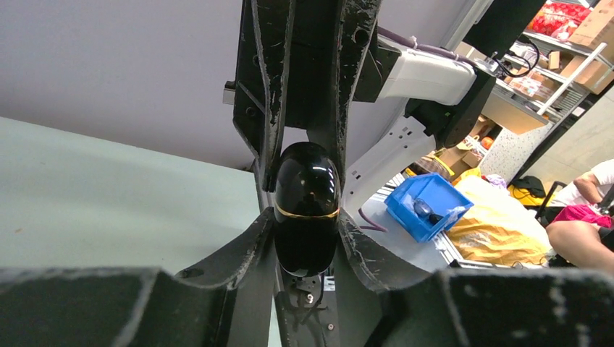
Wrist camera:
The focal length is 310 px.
Estimate depth: the spot at pixel (241, 45). Measure in cm. Round it.
Answer: approx. 17 centimeters
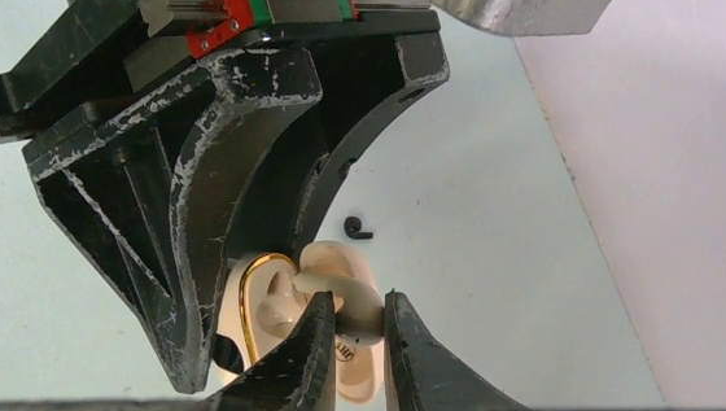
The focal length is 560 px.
Estimate depth: the spot at pixel (411, 209). Measure in cm. Round it.
Answer: approx. 52 centimeters
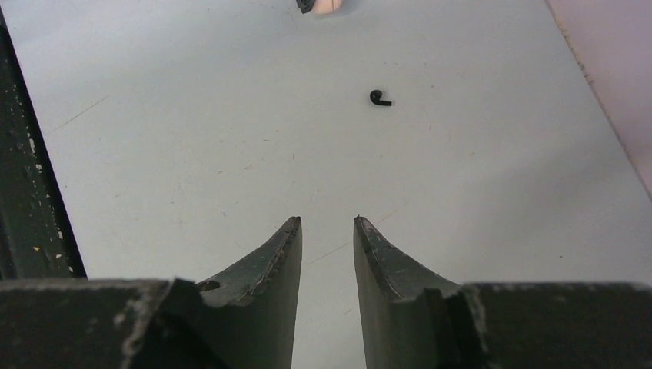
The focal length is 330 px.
Estimate depth: the spot at pixel (415, 92). Measure in cm. Round it.
Answer: approx. 44 centimeters
